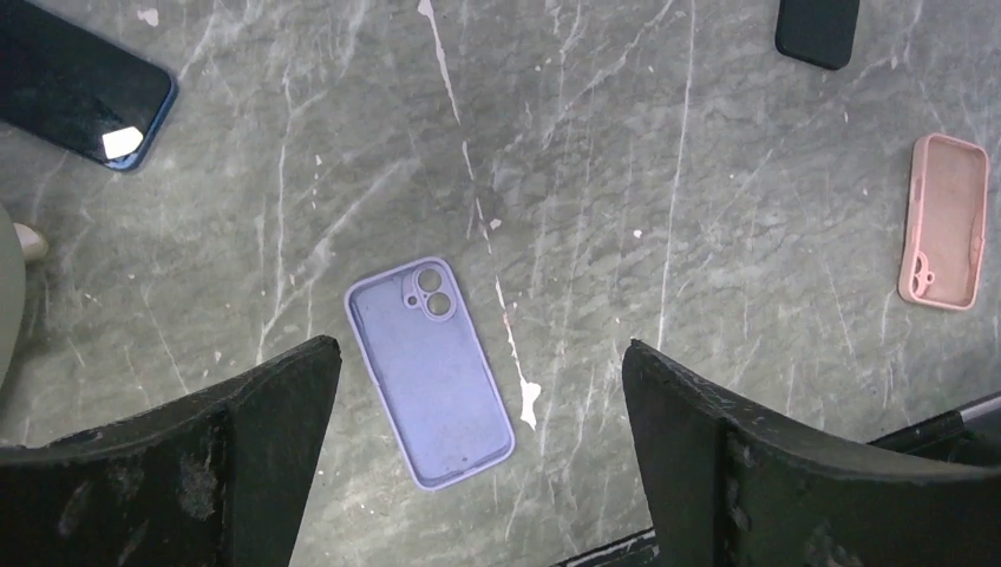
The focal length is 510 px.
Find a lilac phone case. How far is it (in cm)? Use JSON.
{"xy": [422, 353], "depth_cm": 35.7}
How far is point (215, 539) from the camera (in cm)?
8.5
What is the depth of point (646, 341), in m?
0.395
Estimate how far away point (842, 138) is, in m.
0.439
